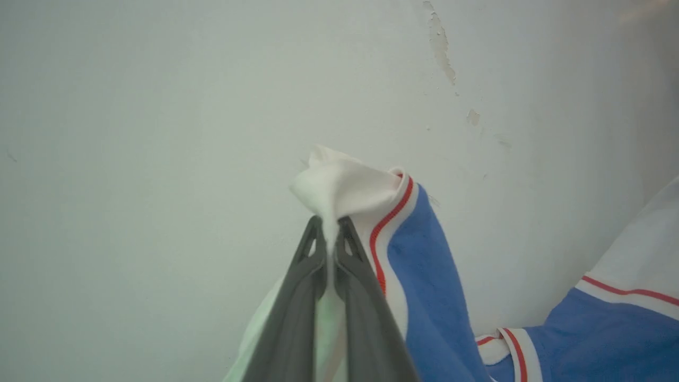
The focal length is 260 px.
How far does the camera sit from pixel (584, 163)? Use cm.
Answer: About 30.7 cm
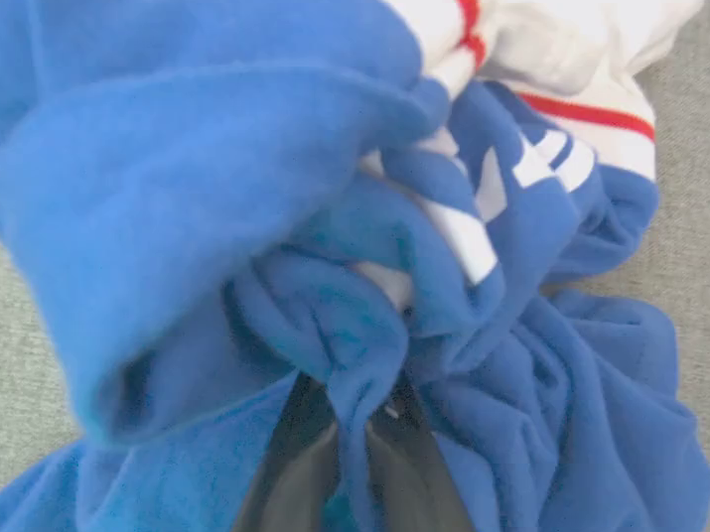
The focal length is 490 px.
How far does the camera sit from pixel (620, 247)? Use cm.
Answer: About 13.9 cm
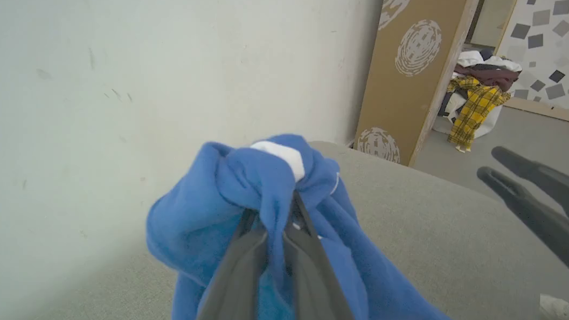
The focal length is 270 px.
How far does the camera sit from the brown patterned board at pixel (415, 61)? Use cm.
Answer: About 85.6 cm
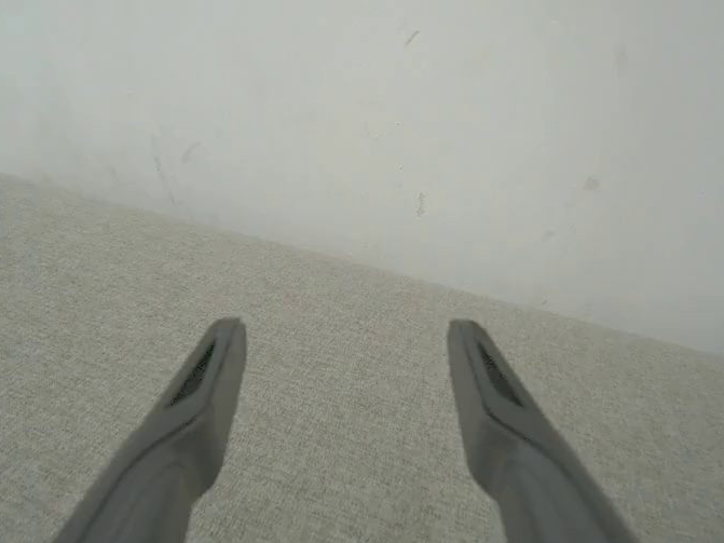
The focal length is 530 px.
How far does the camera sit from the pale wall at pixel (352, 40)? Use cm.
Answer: About 41.1 cm
